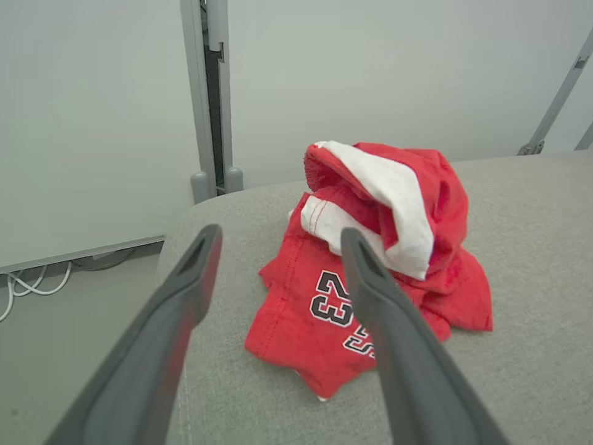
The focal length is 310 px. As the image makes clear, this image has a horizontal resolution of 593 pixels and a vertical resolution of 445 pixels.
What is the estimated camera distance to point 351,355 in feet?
0.655

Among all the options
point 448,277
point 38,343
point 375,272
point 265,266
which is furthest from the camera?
point 38,343

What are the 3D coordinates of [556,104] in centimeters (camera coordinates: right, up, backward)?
(83.2, 37.9, -96.2)

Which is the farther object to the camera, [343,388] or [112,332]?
[112,332]

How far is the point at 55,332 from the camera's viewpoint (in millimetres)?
598

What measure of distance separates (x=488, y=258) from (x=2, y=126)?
0.745m

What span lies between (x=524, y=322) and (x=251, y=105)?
565 mm

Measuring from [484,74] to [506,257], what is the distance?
678 mm

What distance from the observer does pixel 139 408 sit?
53 millimetres

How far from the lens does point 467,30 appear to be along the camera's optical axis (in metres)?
0.689

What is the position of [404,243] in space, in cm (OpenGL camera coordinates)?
(6.6, -1.3, -18.7)

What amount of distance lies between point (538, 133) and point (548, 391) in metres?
1.130

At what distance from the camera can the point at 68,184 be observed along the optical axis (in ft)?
1.870

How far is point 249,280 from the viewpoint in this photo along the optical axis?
299 millimetres

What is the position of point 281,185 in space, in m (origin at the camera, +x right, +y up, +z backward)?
(-0.025, 0.057, -0.473)

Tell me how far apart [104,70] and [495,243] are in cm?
63.1

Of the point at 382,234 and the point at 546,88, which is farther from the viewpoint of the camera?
the point at 546,88

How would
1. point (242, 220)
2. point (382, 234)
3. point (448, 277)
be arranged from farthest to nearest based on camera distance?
point (242, 220), point (448, 277), point (382, 234)

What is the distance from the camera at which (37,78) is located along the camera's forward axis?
449 millimetres

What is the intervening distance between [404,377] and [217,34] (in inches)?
23.68

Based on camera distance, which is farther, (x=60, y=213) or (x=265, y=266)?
(x=60, y=213)

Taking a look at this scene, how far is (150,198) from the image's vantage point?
66.0 centimetres

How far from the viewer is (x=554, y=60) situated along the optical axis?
2.804ft
